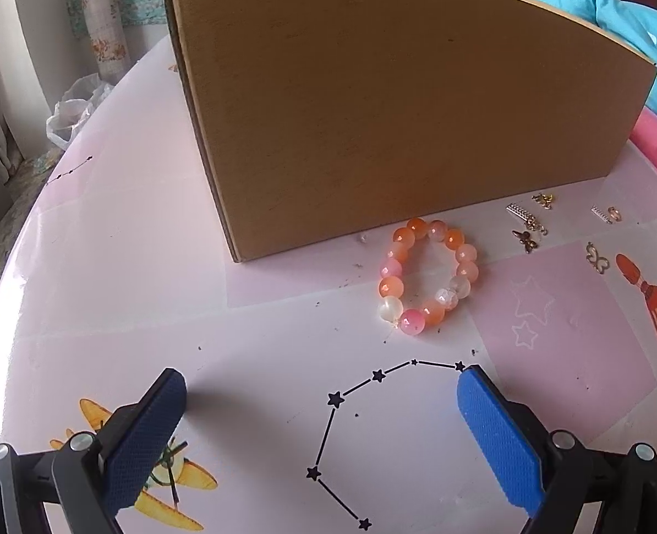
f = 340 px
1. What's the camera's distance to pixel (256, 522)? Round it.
Around 0.08 metres.
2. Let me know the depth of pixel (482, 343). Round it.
0.12 metres.
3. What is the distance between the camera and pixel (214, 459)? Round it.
About 0.10 metres.
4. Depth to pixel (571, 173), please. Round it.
Maybe 0.18 metres.
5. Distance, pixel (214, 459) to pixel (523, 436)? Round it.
They're about 0.09 metres apart.
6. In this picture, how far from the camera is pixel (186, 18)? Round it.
It's 0.06 metres away.
